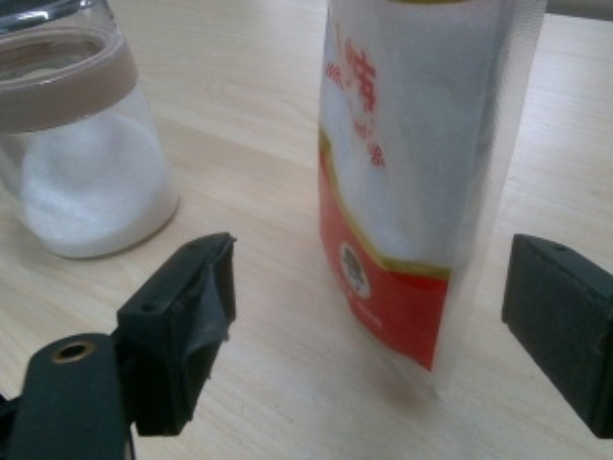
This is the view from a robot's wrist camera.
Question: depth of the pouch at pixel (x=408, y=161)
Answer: Roughly 98mm

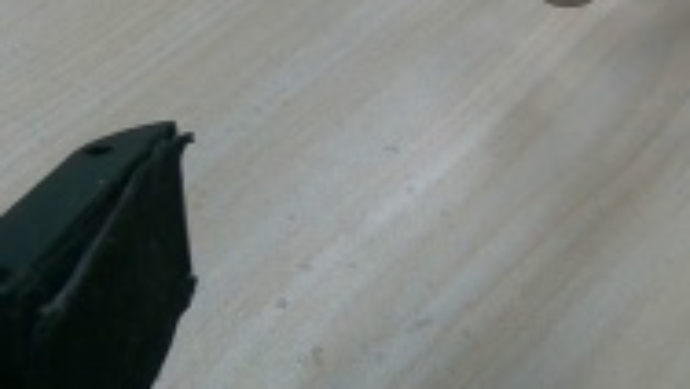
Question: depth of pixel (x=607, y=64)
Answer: Roughly 167mm

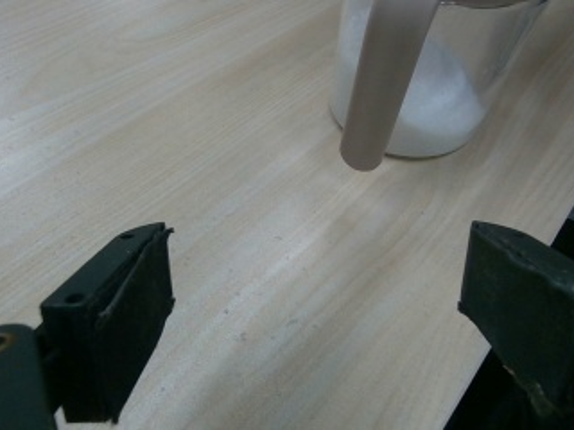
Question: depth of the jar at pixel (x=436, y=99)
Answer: Roughly 164mm

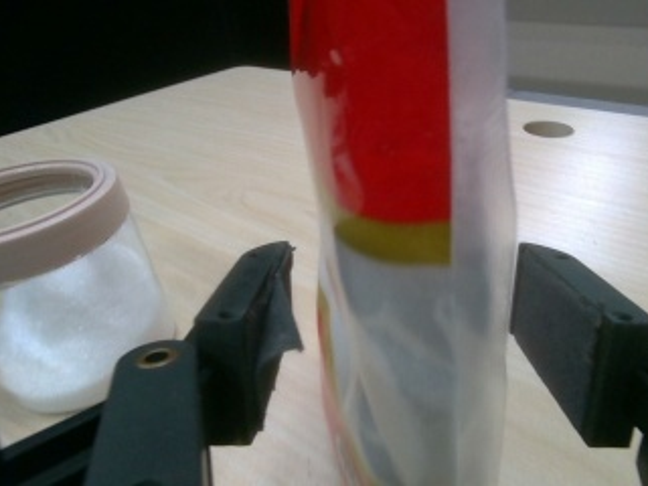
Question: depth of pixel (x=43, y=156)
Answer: Roughly 483mm

